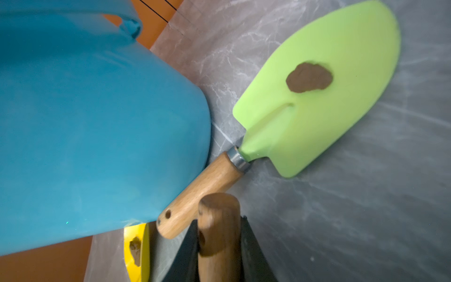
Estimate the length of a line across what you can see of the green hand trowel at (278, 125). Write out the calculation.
Real span ≈ 7.0 cm
Edge pixels: (246, 90), (311, 161)
Span in pixels = √((311 - 246)² + (161 - 90)²) = 96 px
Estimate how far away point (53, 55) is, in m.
0.071
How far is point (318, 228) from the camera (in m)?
0.084
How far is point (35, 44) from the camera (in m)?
0.067
